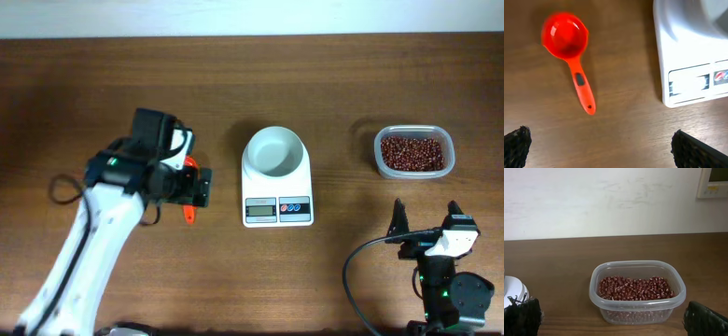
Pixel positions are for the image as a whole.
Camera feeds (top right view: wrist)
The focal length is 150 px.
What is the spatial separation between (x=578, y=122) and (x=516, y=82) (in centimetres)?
11.6

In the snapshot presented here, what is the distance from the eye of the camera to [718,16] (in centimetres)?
21.4

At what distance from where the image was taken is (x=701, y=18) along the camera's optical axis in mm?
182

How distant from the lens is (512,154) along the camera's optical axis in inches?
2.87

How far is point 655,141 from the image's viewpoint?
273mm

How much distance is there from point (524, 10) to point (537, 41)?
0.047 metres

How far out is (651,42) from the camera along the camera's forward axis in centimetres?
24.6

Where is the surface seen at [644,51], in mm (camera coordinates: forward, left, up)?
(247, -45, 52)

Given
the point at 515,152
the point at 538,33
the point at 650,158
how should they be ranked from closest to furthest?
the point at 515,152 < the point at 538,33 < the point at 650,158

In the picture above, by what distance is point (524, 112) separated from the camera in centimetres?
23.1

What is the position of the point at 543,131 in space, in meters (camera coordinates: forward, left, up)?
(0.240, 0.119, -0.079)

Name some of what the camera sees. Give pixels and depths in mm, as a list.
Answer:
- red-orange measuring scoop [566,39]: 217 mm

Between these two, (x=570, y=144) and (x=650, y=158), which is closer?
(x=570, y=144)

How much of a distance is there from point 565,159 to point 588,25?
224 mm

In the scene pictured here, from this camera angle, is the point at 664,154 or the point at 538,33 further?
the point at 664,154

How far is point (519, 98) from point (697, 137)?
31.4 centimetres

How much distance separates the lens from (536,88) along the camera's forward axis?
22.8cm

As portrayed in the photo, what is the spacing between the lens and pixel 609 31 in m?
0.234
